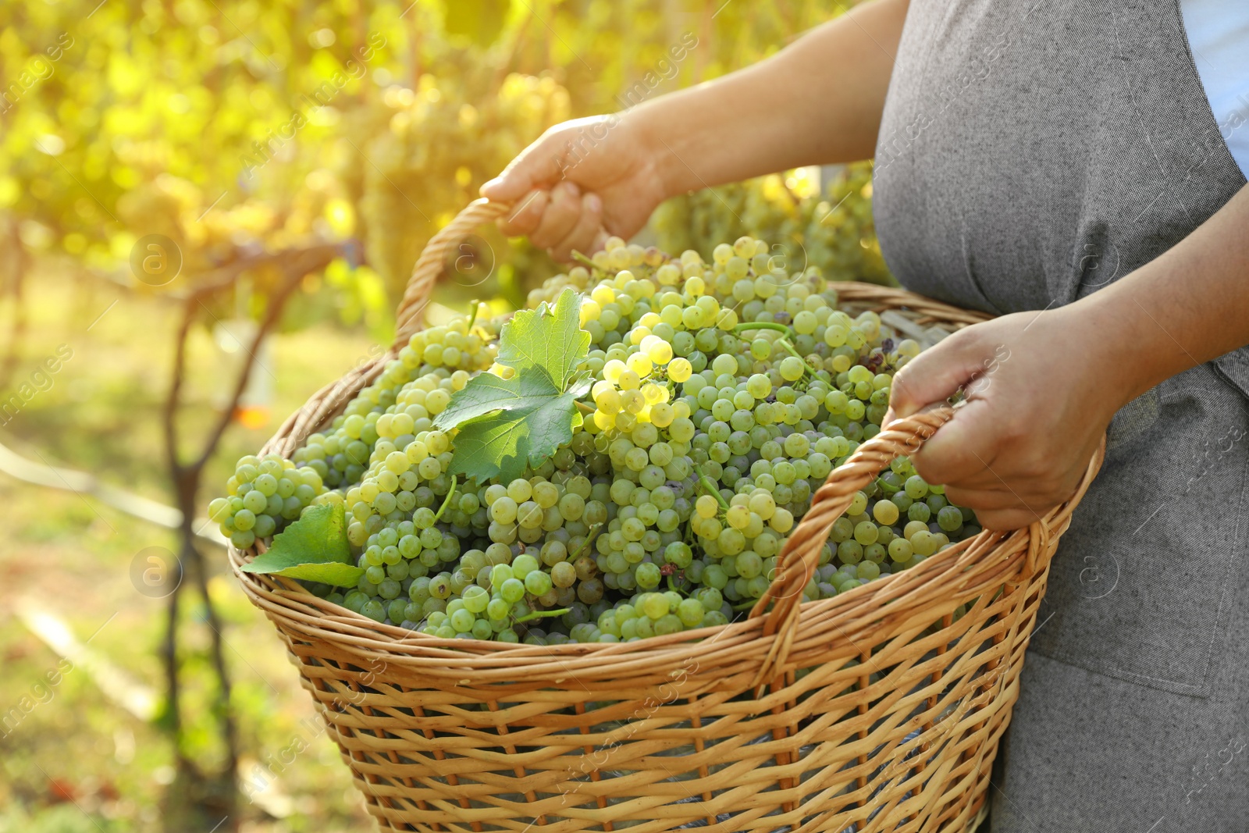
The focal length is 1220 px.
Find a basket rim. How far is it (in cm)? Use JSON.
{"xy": [666, 649], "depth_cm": 61.4}
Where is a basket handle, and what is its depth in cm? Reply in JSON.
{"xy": [822, 526], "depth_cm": 60.0}
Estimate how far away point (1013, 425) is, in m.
0.623
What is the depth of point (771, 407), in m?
0.723
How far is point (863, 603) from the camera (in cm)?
62.9
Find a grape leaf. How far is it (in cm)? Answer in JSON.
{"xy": [521, 397], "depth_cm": 72.6}
